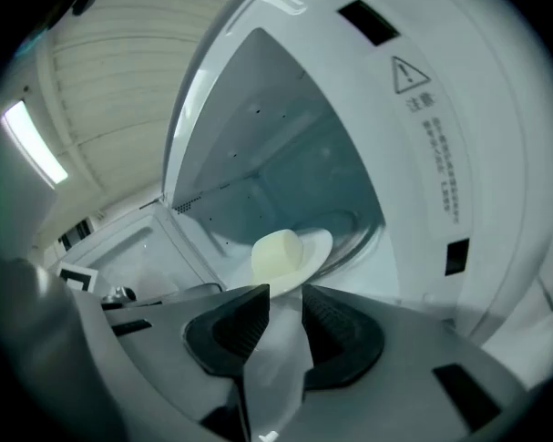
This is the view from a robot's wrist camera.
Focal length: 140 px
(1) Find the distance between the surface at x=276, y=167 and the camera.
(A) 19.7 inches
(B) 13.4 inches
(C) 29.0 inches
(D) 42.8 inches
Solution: B
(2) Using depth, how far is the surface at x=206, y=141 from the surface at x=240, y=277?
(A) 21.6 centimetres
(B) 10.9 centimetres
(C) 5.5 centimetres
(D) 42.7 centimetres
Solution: A
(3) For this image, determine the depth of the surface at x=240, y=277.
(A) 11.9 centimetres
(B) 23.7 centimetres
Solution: B
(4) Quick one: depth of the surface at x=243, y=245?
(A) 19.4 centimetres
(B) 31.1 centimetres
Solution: B
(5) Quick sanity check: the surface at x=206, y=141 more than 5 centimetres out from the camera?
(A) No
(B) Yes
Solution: B
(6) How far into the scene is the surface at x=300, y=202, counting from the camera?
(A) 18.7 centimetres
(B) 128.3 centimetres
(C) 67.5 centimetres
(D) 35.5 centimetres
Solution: D
